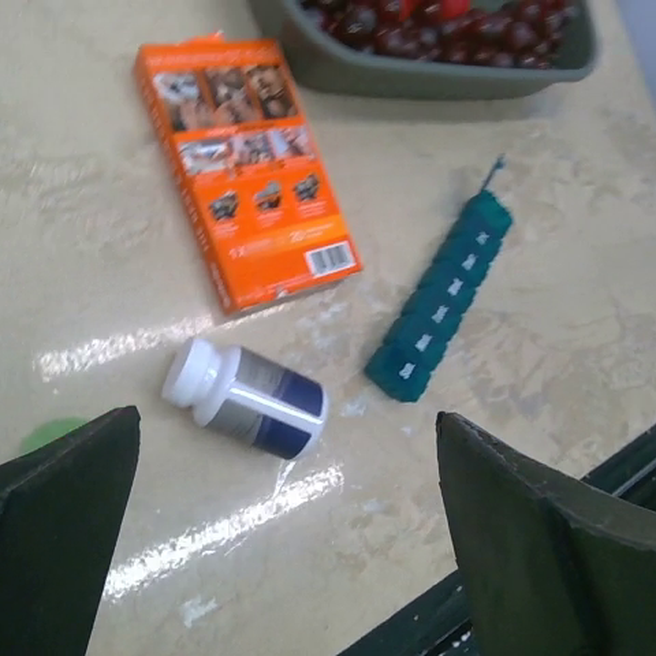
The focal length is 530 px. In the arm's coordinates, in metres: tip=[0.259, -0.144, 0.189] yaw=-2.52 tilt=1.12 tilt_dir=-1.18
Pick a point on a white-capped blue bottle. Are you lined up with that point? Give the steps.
White-capped blue bottle: pixel (243, 399)
Going straight down, the gripper lands at: (157, 436)
Offset right in the image ~ 0.035 m
Offset up in the image ~ 0.019 m
Image right, in the arm's axes = (cos(yaw), sin(yaw)) = (cos(-2.52), sin(-2.52)) = (-0.813, -0.582)
Image up, in the arm's axes = (-sin(yaw), cos(yaw)) = (0.582, -0.813)
Move = offset right * image right + offset up * image up = 0.035 * (-0.813, -0.582) + 0.019 * (0.582, -0.813) = (-0.017, -0.036) m
Goal = tip + move = (0.259, -0.144) + (-0.017, -0.036) = (0.242, -0.180) m
Distance to move = sqrt((-0.017)**2 + (-0.036)**2) = 0.040 m
Lined up (within 0.02 m)? 0.040 >= 0.02, so no
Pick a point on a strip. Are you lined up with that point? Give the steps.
Strip: pixel (440, 298)
Going straight down, the gripper lands at: (157, 436)
Offset right in the image ~ 0.197 m
Offset up in the image ~ 0.105 m
Image right, in the arm's axes = (cos(yaw), sin(yaw)) = (cos(-2.52), sin(-2.52)) = (-0.813, -0.582)
Image up, in the arm's axes = (-sin(yaw), cos(yaw)) = (0.582, -0.813)
Move = offset right * image right + offset up * image up = 0.197 * (-0.813, -0.582) + 0.105 * (0.582, -0.813) = (-0.099, -0.200) m
Goal = tip + move = (0.259, -0.144) + (-0.099, -0.200) = (0.160, -0.344) m
Distance to move = sqrt((-0.099)**2 + (-0.200)**2) = 0.223 m
Lined up (within 0.02 m)? 0.223 >= 0.02, so no
